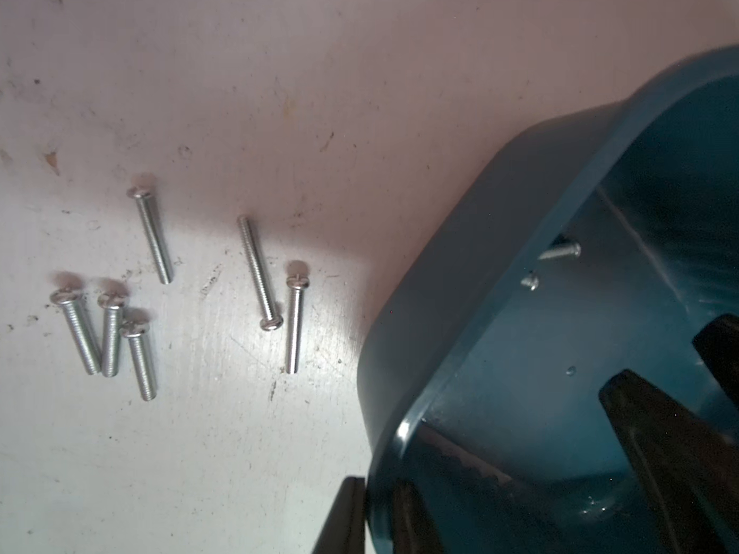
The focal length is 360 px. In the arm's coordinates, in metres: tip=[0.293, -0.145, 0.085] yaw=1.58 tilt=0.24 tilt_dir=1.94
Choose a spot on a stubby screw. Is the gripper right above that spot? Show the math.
Stubby screw: at (132, 330)
Where the gripper would land: (376, 499)
Gap right in the picture ~ -0.078 m
Gap up in the picture ~ 0.023 m
Picture right, in the arm's axes = (cos(yaw), sin(yaw)) = (cos(1.58), sin(1.58)) = (-0.009, 1.000)
Picture up, in the arm's axes = (-sin(yaw), cos(yaw)) = (-1.000, -0.009)
Move = gap right * picture right + gap up * picture up = -0.078 * (-0.009, 1.000) + 0.023 * (-1.000, -0.009) = (-0.022, -0.078) m
Goal = tip + move = (0.293, -0.145) + (-0.022, -0.078) = (0.271, -0.223) m
Distance to move = sqrt((-0.022)**2 + (-0.078)**2) = 0.081 m
Lined up (within 0.02 m)? 0.081 >= 0.02, so no
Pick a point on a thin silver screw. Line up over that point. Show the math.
Thin silver screw: at (65, 299)
Where the gripper would land: (376, 499)
Gap right in the picture ~ -0.096 m
Gap up in the picture ~ 0.036 m
Picture right, in the arm's axes = (cos(yaw), sin(yaw)) = (cos(1.58), sin(1.58)) = (-0.009, 1.000)
Picture up, in the arm's axes = (-sin(yaw), cos(yaw)) = (-1.000, -0.009)
Move = gap right * picture right + gap up * picture up = -0.096 * (-0.009, 1.000) + 0.036 * (-1.000, -0.009) = (-0.035, -0.096) m
Goal = tip + move = (0.293, -0.145) + (-0.035, -0.096) = (0.258, -0.241) m
Distance to move = sqrt((-0.035)**2 + (-0.096)**2) = 0.102 m
Lined up already (within 0.02 m)? 0.102 >= 0.02, so no
